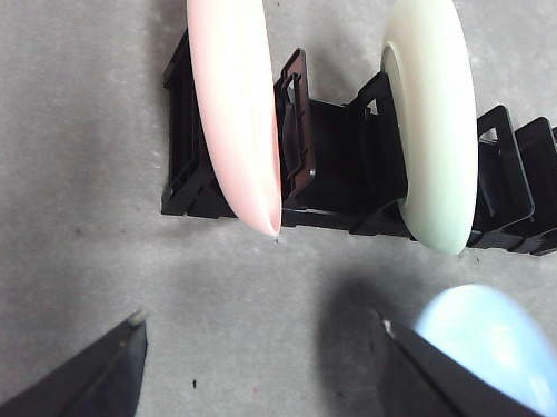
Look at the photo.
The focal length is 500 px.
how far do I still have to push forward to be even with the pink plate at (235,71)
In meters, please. 0.132 m
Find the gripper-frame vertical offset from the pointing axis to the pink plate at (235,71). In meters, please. up: 0.047 m
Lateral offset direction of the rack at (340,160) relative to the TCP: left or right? right
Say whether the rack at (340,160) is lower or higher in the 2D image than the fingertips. higher
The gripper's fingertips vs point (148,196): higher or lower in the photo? lower
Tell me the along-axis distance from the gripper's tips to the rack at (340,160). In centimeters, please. 32.4 cm
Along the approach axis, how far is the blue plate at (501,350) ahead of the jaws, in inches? 7.6 in
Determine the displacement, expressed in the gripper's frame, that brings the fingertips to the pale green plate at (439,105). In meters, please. right: 0.104 m, then up: 0.022 m, then forward: 0.194 m
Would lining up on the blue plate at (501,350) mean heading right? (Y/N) Y
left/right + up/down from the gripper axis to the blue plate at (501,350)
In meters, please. right: 0.168 m, then down: 0.149 m
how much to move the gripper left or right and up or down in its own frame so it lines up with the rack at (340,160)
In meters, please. right: 0.070 m, then down: 0.048 m
